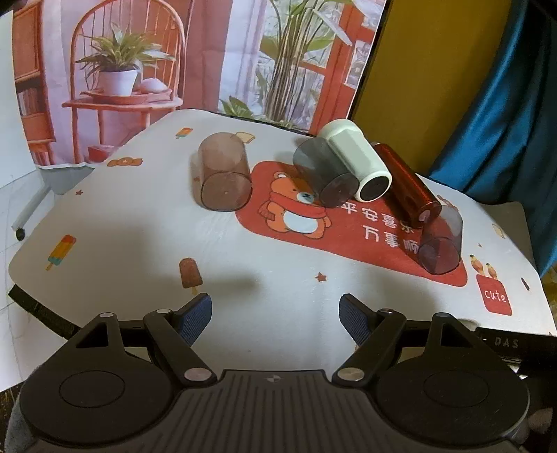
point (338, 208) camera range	37.3 cm
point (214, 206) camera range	30.8 cm
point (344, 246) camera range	32.1 cm
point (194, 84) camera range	62.2 cm
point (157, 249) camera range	26.0 cm
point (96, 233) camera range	25.2 cm
